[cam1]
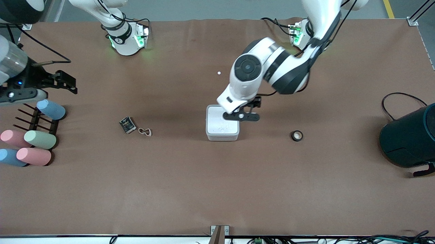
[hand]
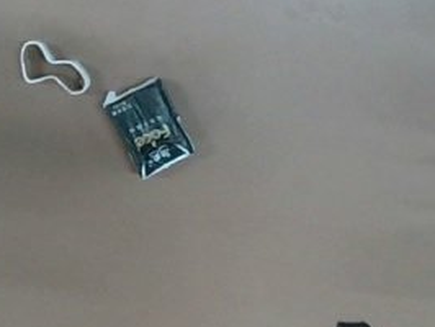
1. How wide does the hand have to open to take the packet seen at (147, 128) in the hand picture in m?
0.051
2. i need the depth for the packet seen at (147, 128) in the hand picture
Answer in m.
0.541
